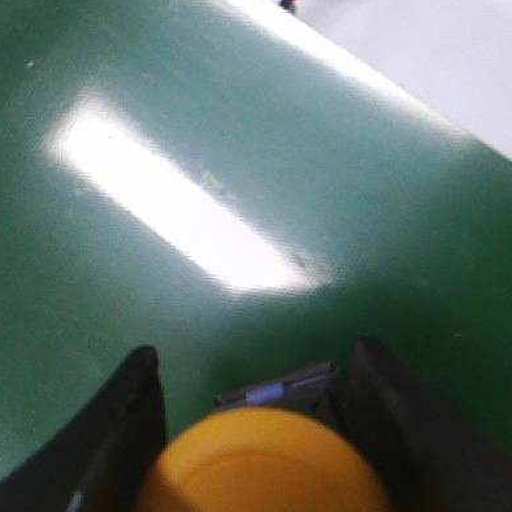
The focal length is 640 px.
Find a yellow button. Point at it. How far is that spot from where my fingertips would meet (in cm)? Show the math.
Where the fingertips would meet: pixel (265, 394), depth ≈ 11.7 cm
Yellow button: pixel (255, 474), depth ≈ 8.6 cm
Ahead = object depth - fingertip depth = 8.6 - 11.7 = -3.1 cm
Right of the fingertips ≈ -0.2 cm
Down from the fingertips ≈ 0.2 cm
Straight-line distance = √(ahead² + right² + down²) = √((-3.1)² + (-0.2)² + 0.2²) = 3.1 cm
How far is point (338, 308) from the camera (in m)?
0.168
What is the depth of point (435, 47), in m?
0.253
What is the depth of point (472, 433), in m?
0.082
